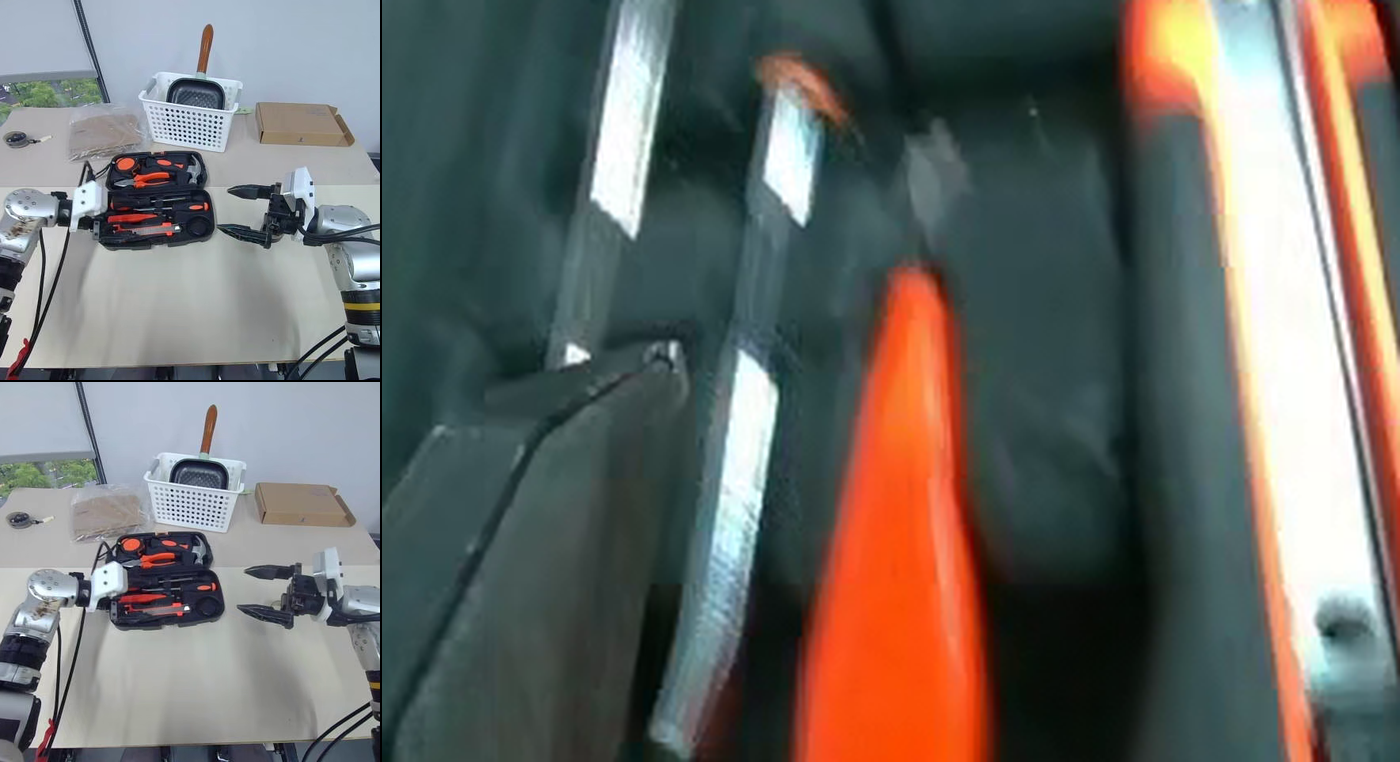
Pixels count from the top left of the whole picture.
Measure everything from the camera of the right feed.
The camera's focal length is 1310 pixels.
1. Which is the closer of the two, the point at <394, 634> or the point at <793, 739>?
point at <394, 634>
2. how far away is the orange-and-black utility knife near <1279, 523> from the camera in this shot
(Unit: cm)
12.0
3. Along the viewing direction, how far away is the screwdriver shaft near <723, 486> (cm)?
15.1
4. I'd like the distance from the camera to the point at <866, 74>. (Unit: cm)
17.9
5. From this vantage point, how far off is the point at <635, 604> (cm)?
9.5
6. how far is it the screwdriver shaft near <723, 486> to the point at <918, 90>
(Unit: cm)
6.3
